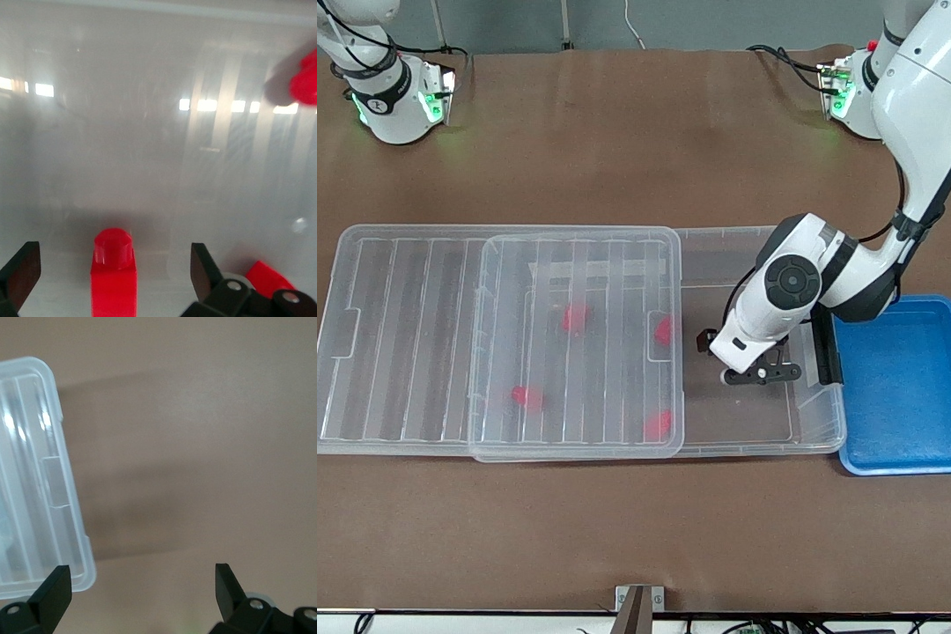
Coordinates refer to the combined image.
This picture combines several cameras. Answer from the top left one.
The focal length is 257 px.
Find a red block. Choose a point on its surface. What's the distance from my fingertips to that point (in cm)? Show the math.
Where the fingertips would meet: pixel (115, 257), depth ≈ 16.4 cm
Red block: pixel (114, 278), depth ≈ 16.8 cm
Forward = object depth - fingertip depth = 16.8 - 16.4 = 0.4 cm
Right of the fingertips ≈ -0.1 cm
Down from the fingertips ≈ 1.5 cm
Distance = √(forward² + right² + down²) = √(0.4² + (-0.1)² + 1.5²) = 1.6 cm
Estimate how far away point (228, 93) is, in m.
0.184
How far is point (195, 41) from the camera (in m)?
0.175
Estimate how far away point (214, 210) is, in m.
0.202
